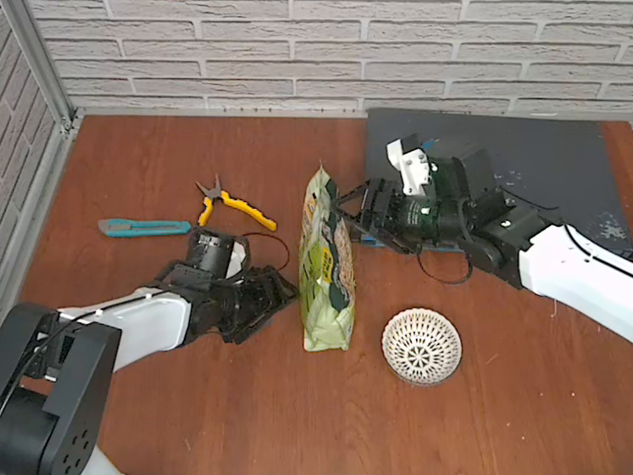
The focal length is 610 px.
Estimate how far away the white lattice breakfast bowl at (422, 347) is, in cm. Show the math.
Actual size ≈ 11.3 cm
Edges: (394, 375), (449, 319)
Size in pixels = √((449 - 394)² + (375 - 319)²) = 78 px
Distance from the camera = focal length · actual size / size in pixels = 610 · 11.3 / 78 = 88.4 cm
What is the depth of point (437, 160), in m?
0.669
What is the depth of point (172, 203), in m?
1.090
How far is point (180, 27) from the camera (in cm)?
111.7
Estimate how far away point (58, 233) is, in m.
1.061
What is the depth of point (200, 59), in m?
1.174
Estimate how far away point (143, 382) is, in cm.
89.1
